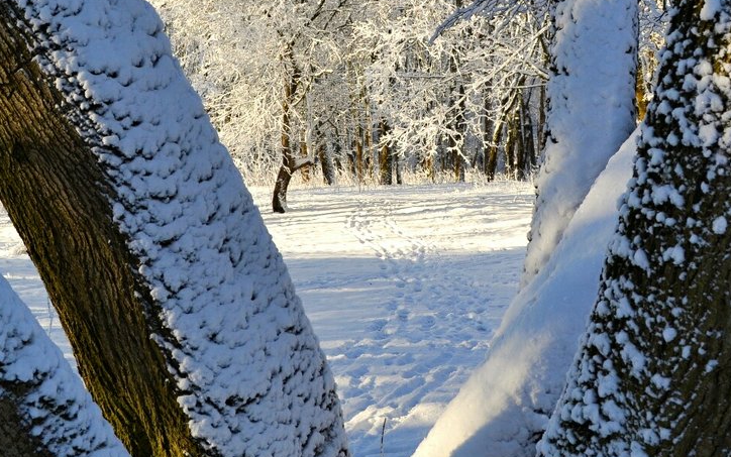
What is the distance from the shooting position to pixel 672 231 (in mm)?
1190

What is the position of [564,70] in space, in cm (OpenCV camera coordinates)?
(77, -61, 275)

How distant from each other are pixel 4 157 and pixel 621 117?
2037mm

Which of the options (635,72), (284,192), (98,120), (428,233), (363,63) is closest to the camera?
(98,120)

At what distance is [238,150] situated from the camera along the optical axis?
16.6 metres

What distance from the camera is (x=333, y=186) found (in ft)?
70.3

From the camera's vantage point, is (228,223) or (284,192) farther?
(284,192)

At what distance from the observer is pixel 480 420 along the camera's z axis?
6.87 feet

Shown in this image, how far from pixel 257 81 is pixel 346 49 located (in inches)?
112

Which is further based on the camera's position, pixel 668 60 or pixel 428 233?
pixel 428 233

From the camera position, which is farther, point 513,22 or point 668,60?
point 513,22

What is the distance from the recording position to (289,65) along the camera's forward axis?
15.6 metres

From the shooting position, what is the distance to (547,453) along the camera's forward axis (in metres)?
1.45

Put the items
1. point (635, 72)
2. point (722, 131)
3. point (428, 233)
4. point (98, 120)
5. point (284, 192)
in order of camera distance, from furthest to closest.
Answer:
point (284, 192) → point (428, 233) → point (635, 72) → point (98, 120) → point (722, 131)

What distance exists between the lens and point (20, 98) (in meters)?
1.50

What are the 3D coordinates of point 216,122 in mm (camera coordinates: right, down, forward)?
(-3407, -2440, 16463)

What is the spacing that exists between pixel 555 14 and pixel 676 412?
200 centimetres

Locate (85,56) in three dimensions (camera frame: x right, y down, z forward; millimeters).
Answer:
(-573, -352, 1462)

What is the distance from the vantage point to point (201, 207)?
1623mm

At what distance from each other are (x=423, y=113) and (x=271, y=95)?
3.59 meters

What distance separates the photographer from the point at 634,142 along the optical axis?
2267 mm

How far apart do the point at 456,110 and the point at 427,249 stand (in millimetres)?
3798

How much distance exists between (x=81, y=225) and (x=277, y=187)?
1332 centimetres
